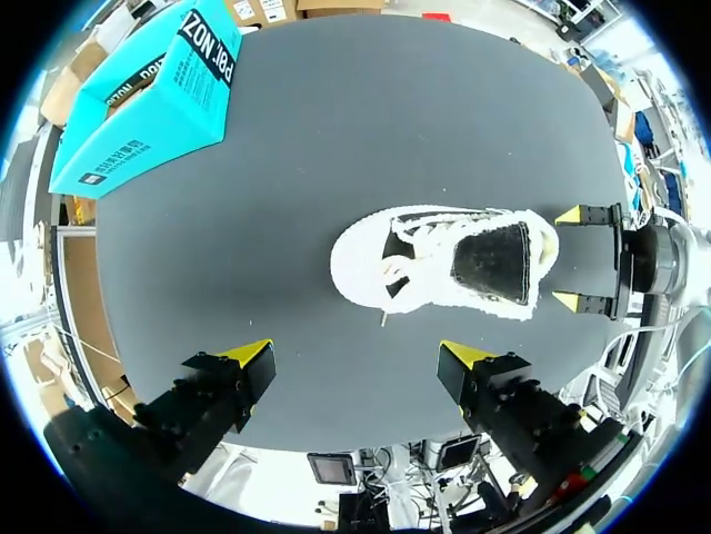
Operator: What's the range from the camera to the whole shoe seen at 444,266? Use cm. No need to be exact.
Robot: approximately 17 cm
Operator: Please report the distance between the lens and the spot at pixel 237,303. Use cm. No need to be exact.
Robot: approximately 25 cm
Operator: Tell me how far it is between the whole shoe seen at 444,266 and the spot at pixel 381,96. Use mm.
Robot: approximately 220 mm
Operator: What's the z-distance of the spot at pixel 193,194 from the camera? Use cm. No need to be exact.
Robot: approximately 24 cm
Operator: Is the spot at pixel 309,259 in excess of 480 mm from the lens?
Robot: no
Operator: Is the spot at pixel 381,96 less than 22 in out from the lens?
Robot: yes
